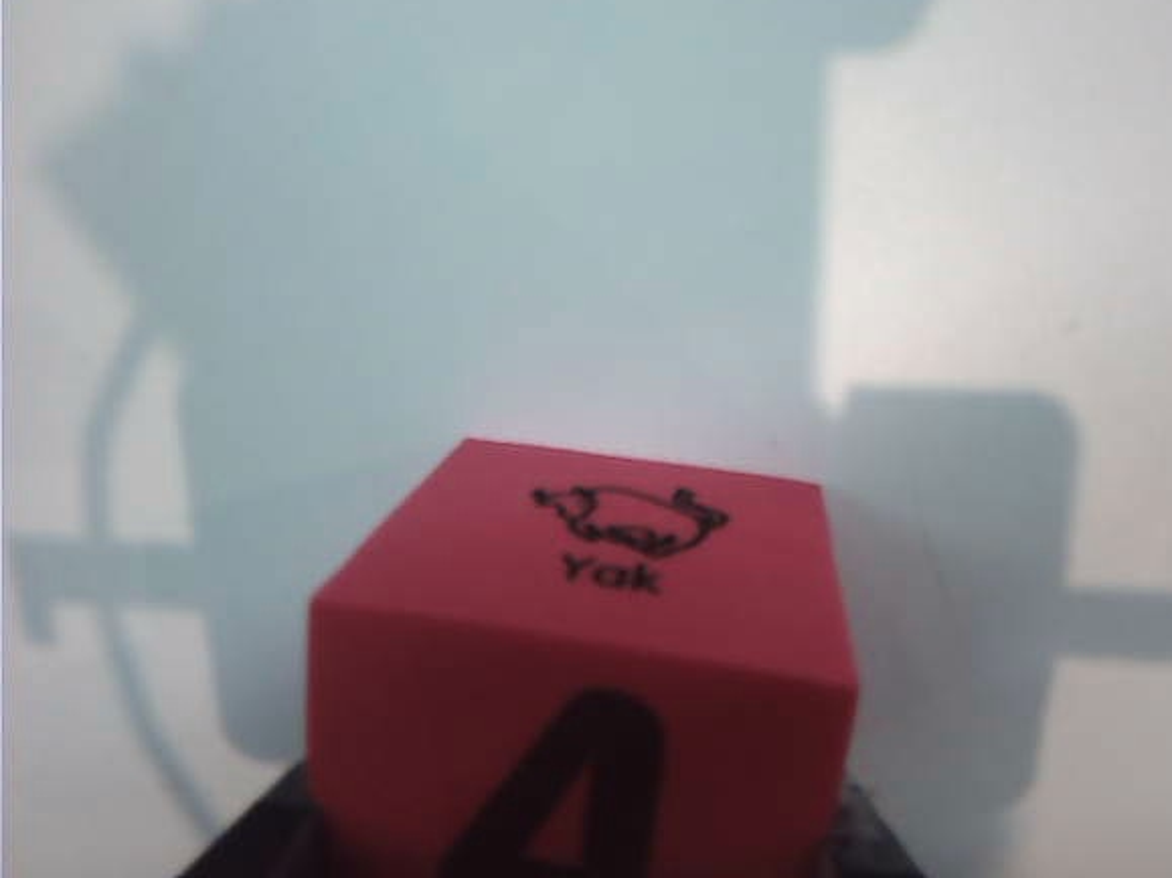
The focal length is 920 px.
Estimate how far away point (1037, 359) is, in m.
0.124
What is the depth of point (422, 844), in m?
0.087
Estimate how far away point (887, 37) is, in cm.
11.5
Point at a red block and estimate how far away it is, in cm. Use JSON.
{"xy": [581, 664], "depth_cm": 8.2}
